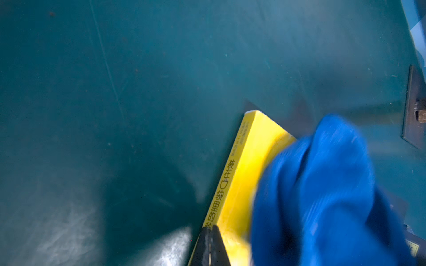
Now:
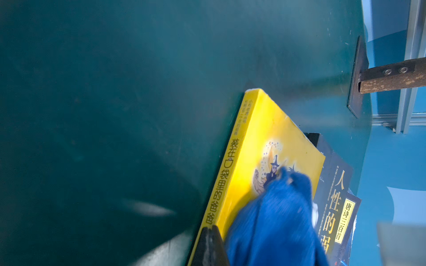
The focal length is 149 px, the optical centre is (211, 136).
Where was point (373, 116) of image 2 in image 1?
out of view
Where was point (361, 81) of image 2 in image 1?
[419, 110]
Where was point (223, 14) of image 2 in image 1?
[272, 80]
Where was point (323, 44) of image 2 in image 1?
[364, 82]
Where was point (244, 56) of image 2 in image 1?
[288, 106]
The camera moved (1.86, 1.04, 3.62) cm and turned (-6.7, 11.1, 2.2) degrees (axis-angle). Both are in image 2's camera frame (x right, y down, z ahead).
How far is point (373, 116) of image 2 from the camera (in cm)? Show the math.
Same point in image 1: out of view, so can't triangulate
Depth by eye ≈ 60.2 cm
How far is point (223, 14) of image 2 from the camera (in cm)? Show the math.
Same point in image 1: (272, 80)
Lens distortion: small, but non-square pixels can throw off triangulation
Depth by eye ≈ 9.7 cm
